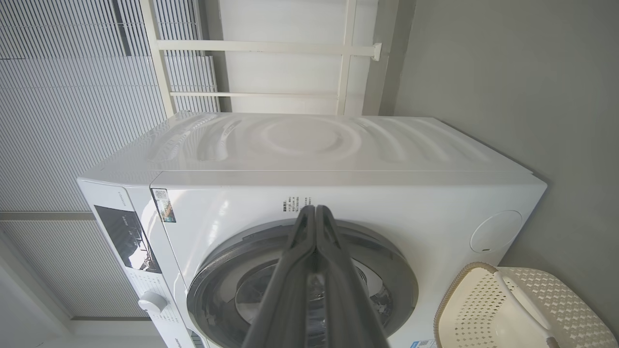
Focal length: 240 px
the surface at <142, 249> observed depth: 17.0 inches
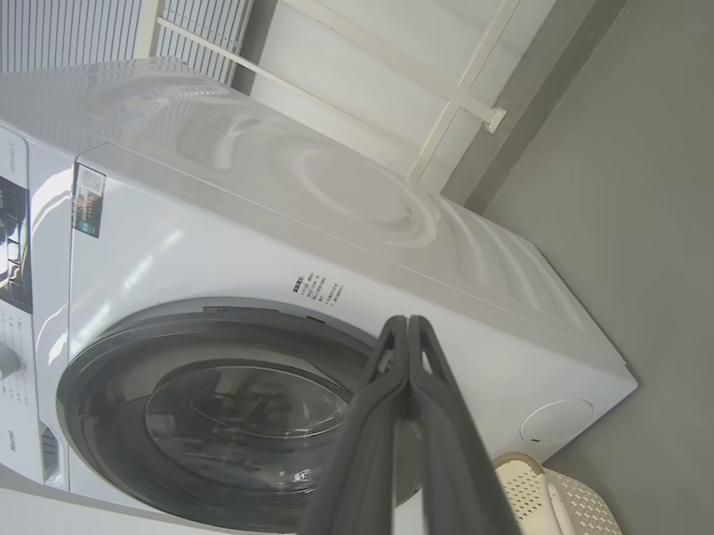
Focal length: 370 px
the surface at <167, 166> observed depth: 14.7 inches
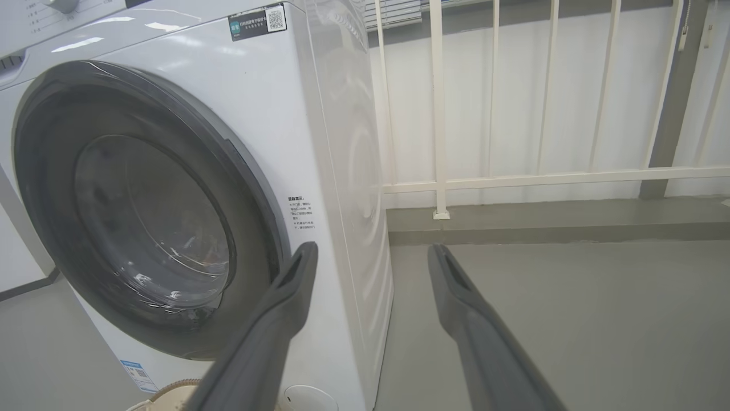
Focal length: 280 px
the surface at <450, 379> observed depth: 24.9 inches
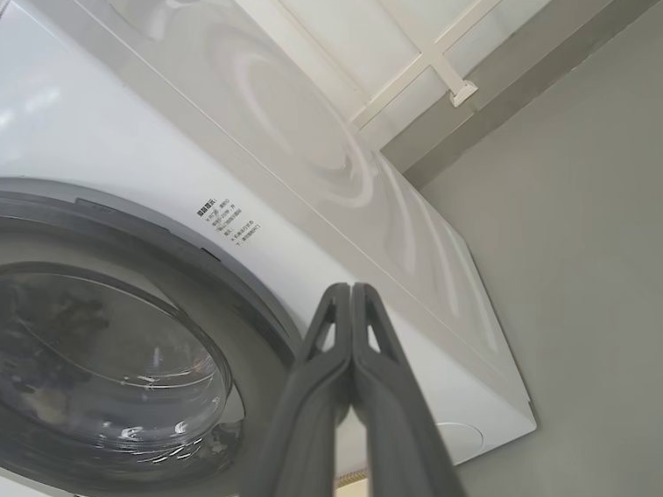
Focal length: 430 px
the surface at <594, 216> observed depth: 27.4 inches
